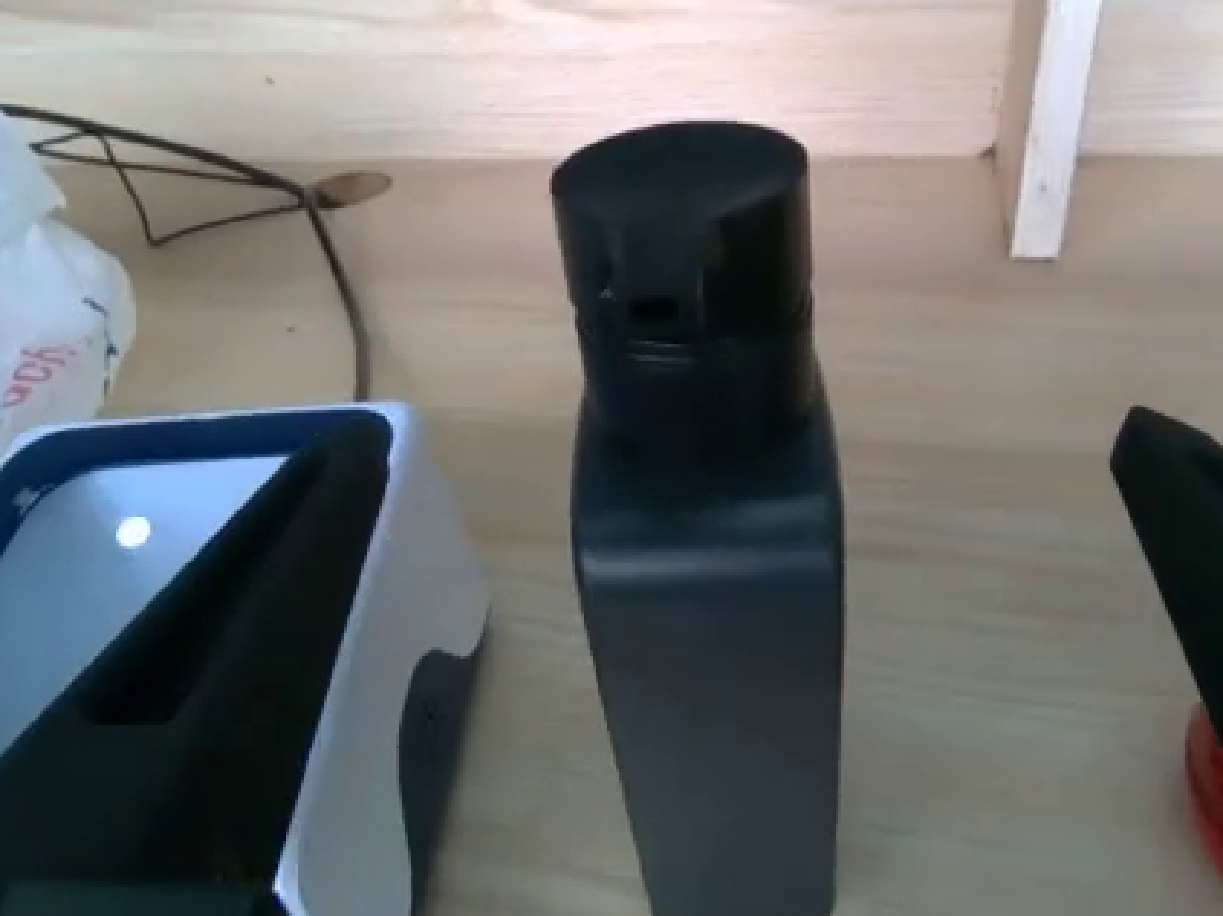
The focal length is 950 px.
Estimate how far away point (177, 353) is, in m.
0.382
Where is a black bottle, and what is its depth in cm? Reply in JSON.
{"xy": [706, 657], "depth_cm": 12.8}
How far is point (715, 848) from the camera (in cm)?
16.3
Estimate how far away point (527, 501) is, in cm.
29.2
